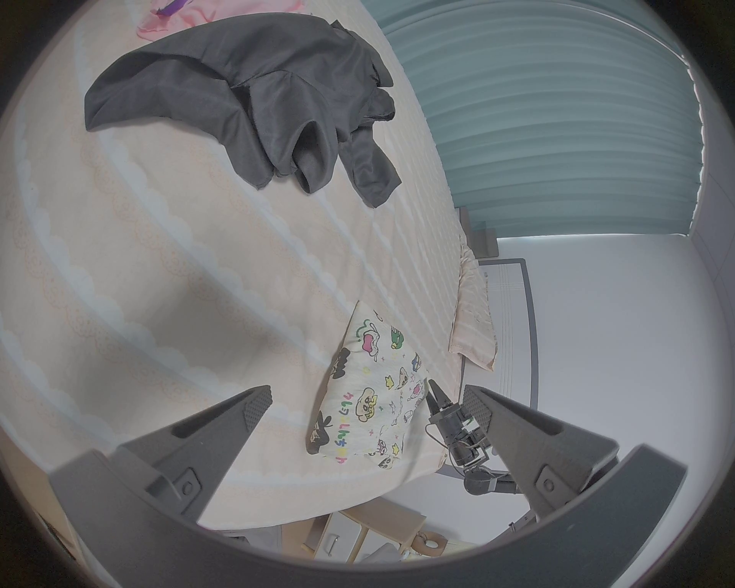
In this picture, how far from the camera is pixel x=340, y=179?
(A) 15.7 centimeters
(B) 44.1 centimeters
(C) 26.3 centimeters
(D) 9.4 centimeters
C
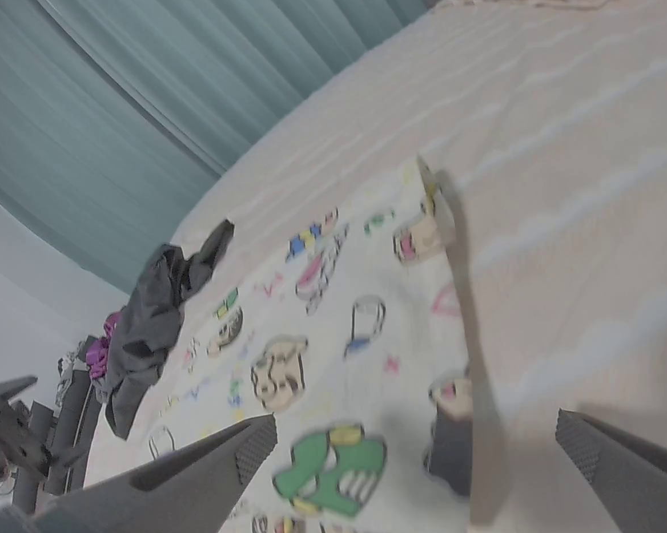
In this picture, how far from the camera is pixel x=594, y=40?
(A) 12.8 centimeters
(B) 17.9 centimeters
B
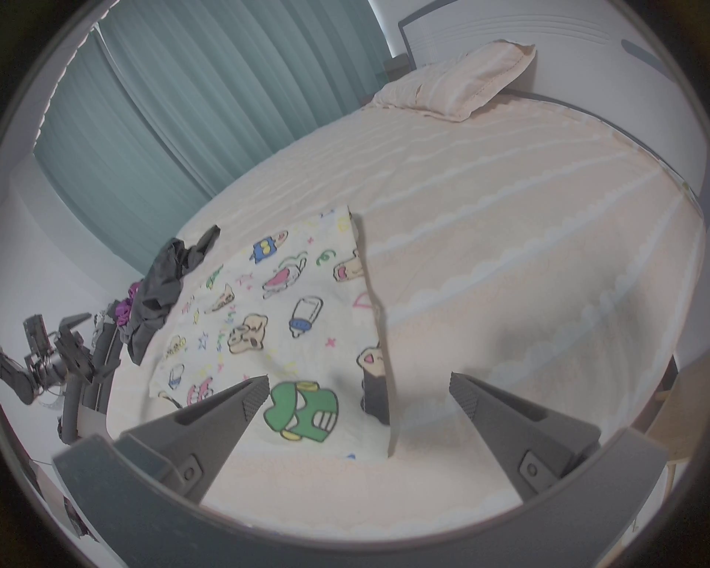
In this picture, how far from the camera is pixel x=184, y=255?
(A) 125.5 centimeters
(B) 205.4 centimeters
(C) 76.7 centimeters
(D) 46.8 centimeters
D
